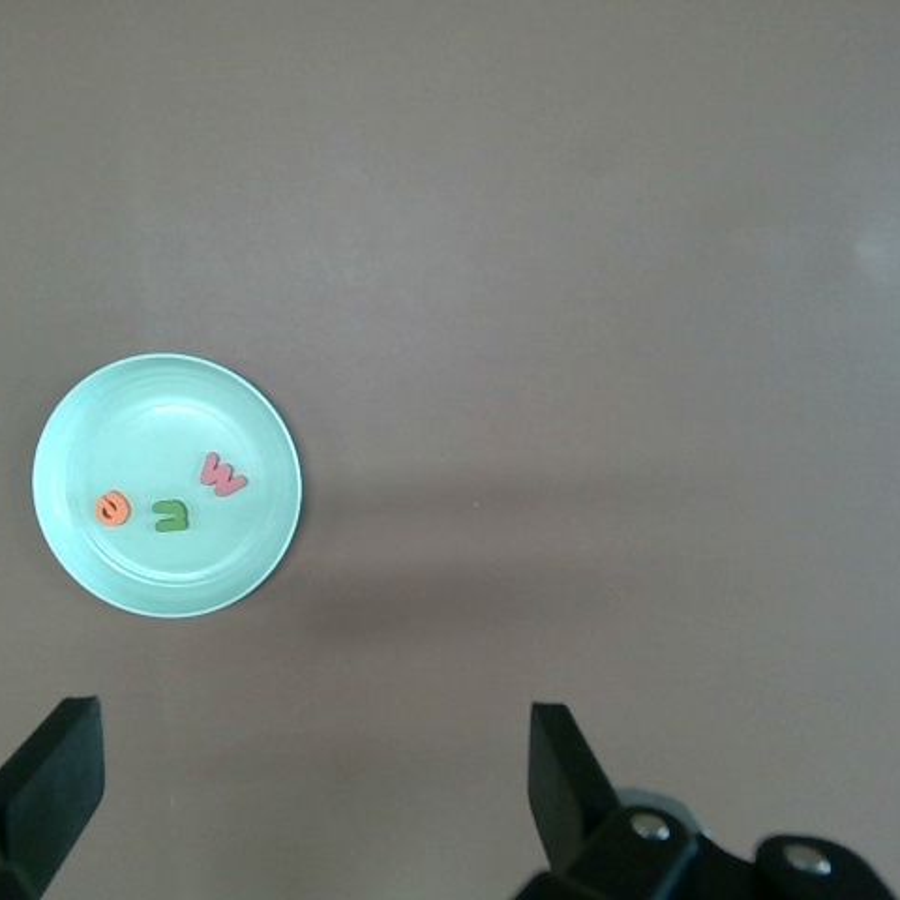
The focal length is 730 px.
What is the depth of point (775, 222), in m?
0.536
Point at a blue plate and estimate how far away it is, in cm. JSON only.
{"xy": [167, 482], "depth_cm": 55.5}
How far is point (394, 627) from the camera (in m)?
0.572
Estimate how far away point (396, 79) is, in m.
0.524
